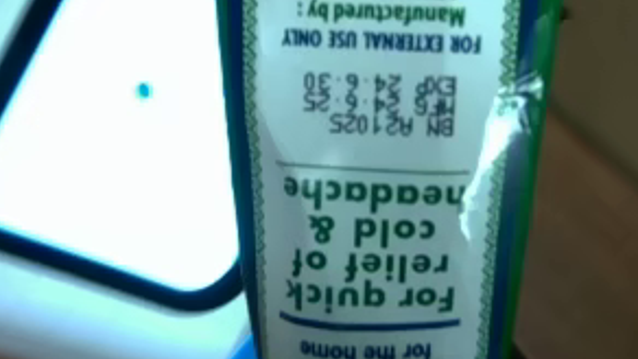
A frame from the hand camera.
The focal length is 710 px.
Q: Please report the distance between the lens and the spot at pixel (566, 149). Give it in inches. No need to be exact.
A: 13
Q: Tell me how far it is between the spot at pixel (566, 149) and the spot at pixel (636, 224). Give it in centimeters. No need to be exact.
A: 6
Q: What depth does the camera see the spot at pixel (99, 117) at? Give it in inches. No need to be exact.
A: 6
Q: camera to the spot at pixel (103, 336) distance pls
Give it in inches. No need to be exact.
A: 7
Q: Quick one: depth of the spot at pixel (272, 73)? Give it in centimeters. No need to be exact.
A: 6
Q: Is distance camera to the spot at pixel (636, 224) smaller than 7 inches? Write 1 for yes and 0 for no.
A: 0
